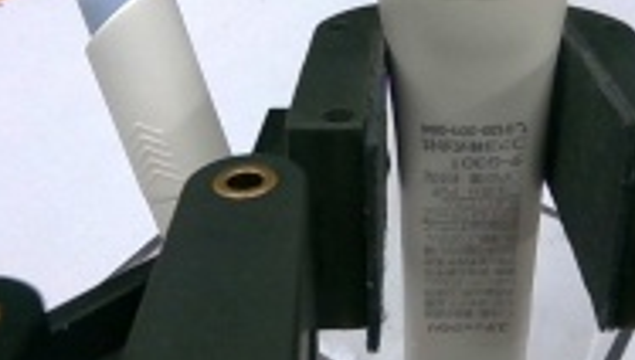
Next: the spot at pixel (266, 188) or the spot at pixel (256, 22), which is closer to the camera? The spot at pixel (266, 188) is in front.
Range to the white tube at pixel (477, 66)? Roughly 8.5 centimetres.
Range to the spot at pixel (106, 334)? Depth: 7.8 centimetres.
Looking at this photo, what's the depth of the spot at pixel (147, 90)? That's 9.5 centimetres.
